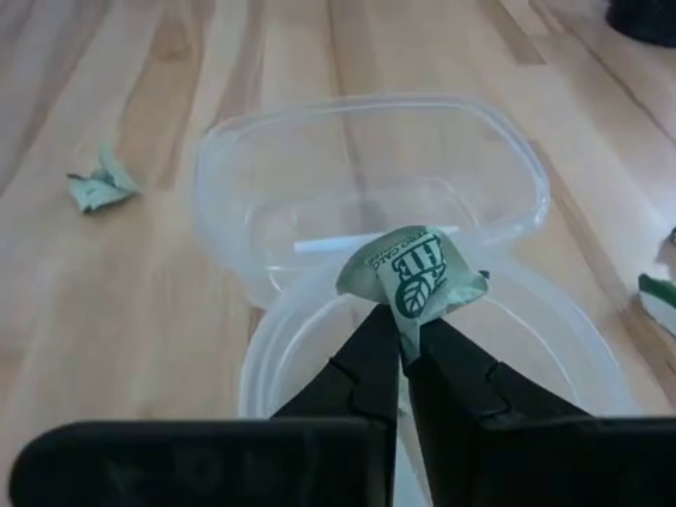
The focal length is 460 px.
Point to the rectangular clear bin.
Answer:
(237, 155)

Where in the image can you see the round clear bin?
(582, 369)

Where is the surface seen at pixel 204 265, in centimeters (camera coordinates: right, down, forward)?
(-6.2, 0.6, 21.8)

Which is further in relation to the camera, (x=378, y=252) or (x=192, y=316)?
(x=192, y=316)

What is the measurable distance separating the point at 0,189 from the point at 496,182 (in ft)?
0.880

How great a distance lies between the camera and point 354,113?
30.0 cm

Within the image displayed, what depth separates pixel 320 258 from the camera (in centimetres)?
22.2

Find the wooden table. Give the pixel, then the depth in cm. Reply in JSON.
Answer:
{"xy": [47, 295], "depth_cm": 20.8}

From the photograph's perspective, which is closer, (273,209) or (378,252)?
(378,252)

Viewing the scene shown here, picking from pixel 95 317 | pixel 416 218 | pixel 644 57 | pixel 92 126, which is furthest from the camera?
pixel 644 57

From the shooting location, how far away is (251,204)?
0.802 ft

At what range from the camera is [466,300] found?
98 mm

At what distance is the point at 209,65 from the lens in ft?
1.105

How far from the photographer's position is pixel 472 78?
13.02 inches

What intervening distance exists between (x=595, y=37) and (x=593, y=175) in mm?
194

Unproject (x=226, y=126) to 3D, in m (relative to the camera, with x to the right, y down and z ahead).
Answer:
(-0.069, -0.079, 0.290)

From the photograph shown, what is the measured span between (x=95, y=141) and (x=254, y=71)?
11.9cm

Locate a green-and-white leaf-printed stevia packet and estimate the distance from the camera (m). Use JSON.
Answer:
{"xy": [411, 272], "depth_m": 0.098}

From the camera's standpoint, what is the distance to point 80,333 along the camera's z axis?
0.640ft

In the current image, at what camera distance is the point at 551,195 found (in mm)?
250

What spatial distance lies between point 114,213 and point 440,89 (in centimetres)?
22.4
